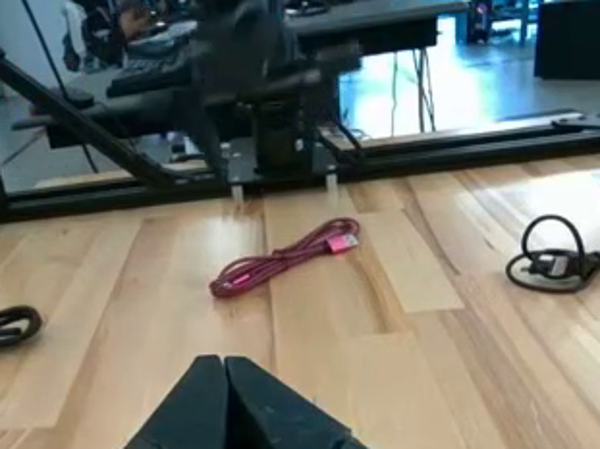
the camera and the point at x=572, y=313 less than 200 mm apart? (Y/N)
N
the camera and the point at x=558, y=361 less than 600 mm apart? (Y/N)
Y
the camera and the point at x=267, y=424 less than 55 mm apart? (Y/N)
N
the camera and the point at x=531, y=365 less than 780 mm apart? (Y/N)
Y
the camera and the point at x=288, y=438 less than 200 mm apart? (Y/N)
Y
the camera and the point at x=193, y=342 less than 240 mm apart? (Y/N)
N
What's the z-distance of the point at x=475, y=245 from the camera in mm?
574 mm
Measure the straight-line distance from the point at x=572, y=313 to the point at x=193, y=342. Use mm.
259 mm
